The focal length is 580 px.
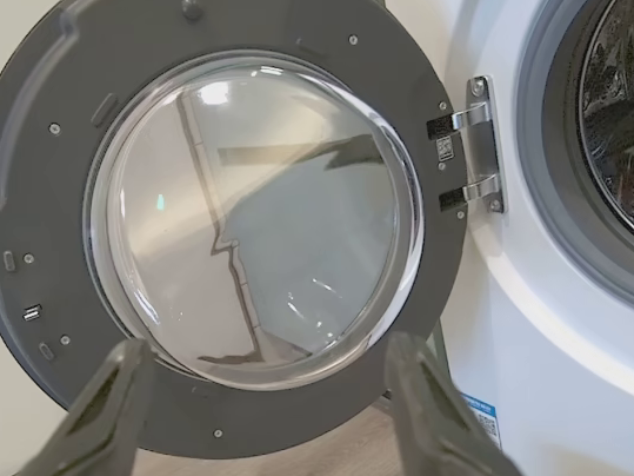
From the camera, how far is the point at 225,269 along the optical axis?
501 mm

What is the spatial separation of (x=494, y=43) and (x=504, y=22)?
0.02 metres

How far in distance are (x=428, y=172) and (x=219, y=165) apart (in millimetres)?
213

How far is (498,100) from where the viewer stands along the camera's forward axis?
1.873 feet

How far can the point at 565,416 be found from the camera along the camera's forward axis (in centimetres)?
65.3

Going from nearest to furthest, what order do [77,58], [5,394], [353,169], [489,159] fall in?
1. [77,58]
2. [353,169]
3. [489,159]
4. [5,394]

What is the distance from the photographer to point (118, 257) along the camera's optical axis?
460mm

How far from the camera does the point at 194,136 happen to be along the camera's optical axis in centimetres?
46.6

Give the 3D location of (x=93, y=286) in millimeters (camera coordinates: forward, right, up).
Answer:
(458, -184, -40)

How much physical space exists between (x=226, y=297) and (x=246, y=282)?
0.02 metres

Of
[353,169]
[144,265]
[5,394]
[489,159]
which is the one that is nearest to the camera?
[144,265]

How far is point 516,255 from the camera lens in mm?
633

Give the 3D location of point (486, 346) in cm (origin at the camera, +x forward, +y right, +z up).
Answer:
(71.1, 20.5, -13.3)

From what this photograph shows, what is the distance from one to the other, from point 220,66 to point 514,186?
321 mm

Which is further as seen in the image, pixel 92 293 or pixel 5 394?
pixel 5 394

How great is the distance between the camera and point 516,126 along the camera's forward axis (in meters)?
0.57

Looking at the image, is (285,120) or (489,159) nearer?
(285,120)

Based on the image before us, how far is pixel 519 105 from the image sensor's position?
558mm

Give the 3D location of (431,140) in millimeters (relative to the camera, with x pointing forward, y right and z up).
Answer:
(571, 110, 93)

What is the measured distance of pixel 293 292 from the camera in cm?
53.5

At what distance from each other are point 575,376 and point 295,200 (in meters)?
0.35

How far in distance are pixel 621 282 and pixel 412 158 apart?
0.746ft

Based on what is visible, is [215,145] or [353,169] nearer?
[215,145]
